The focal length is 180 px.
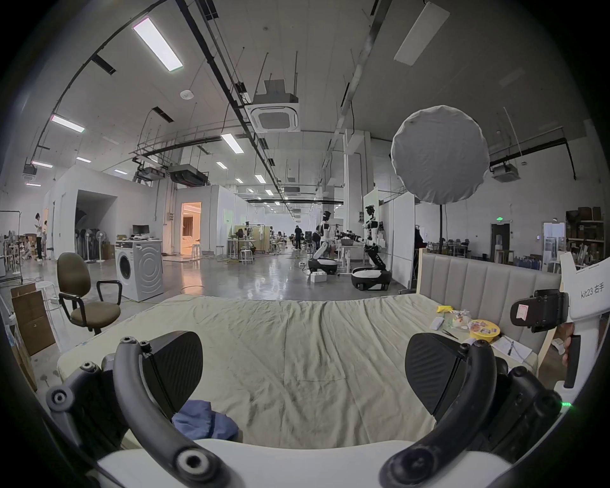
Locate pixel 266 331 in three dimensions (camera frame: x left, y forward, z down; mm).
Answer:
(191, 804, 422)

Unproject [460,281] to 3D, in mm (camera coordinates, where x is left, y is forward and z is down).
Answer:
(-977, 853, 233)

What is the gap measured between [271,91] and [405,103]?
406.1cm

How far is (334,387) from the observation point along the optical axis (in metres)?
0.451

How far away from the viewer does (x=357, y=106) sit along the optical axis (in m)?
4.588

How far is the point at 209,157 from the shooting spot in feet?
22.104

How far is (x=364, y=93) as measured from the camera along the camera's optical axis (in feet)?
12.863

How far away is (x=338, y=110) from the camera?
4936 mm

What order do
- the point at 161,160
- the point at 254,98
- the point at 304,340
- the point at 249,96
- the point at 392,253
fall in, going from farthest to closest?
1. the point at 161,160
2. the point at 249,96
3. the point at 392,253
4. the point at 254,98
5. the point at 304,340

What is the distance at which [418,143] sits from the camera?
104.8 cm

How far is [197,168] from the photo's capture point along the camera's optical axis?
21.000 ft

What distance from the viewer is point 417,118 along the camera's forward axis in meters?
0.921

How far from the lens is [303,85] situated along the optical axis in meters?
3.897

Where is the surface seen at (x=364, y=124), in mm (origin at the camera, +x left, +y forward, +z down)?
(-2194, 5479, -4452)

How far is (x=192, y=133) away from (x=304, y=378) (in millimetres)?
8255

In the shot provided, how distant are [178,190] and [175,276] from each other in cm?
502.3

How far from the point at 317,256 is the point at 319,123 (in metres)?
4.978

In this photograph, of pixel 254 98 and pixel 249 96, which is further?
pixel 249 96

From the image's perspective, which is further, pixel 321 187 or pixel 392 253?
pixel 321 187

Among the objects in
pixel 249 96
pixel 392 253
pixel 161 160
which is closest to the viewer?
pixel 392 253

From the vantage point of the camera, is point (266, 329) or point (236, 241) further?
point (236, 241)

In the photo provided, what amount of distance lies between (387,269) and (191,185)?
310.48 inches

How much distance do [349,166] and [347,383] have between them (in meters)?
6.915
